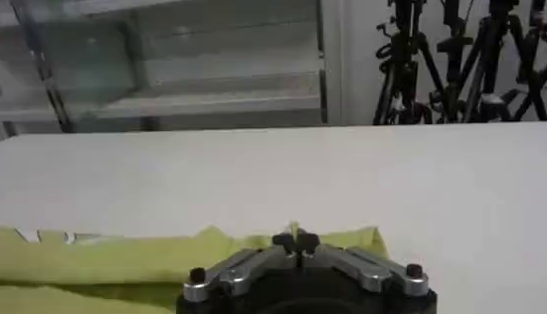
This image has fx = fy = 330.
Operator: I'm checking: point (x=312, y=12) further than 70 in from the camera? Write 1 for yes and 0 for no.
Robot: 0
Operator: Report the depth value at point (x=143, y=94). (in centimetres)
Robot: From the viewpoint of this photo, point (x=143, y=94) is 144.7 cm away.
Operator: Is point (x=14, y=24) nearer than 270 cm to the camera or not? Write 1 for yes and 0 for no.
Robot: 1
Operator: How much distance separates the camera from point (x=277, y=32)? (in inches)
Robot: From where the picture was taken, point (x=277, y=32) is about 53.4 in away.
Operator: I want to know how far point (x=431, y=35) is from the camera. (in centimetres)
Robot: In this image, the depth of point (x=431, y=35) is roughly 135.0 cm.
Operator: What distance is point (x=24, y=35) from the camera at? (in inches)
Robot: Along the camera's viewing axis, point (x=24, y=35) is 44.3 in out.
